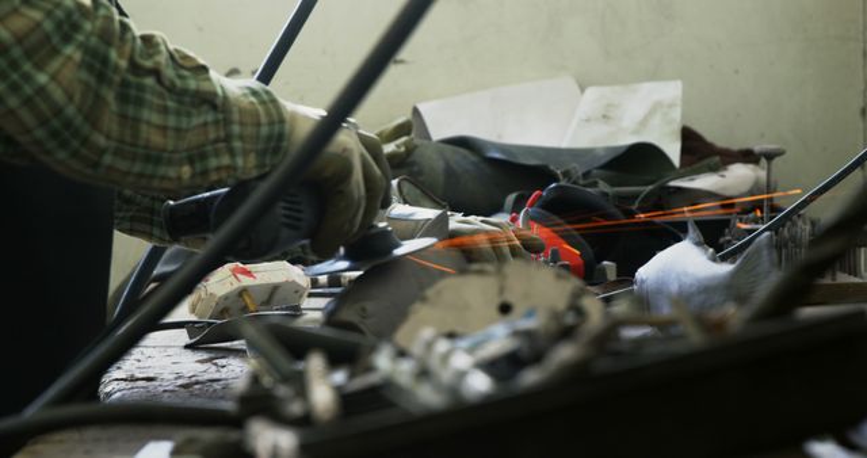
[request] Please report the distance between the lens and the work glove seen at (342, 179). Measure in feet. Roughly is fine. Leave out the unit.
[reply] 6
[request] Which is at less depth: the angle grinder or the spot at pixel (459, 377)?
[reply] spot at pixel (459, 377)
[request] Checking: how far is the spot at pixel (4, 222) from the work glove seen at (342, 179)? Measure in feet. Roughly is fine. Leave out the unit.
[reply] 1
